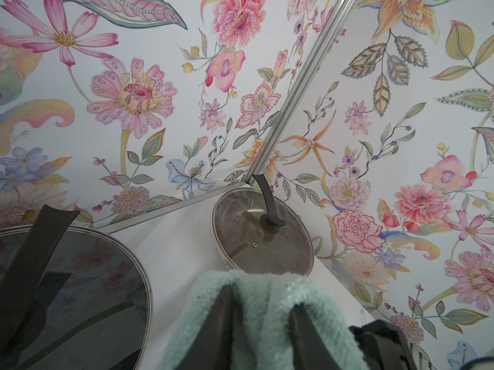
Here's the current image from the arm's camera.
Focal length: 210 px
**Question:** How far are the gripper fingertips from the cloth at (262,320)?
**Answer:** 0.010 meters

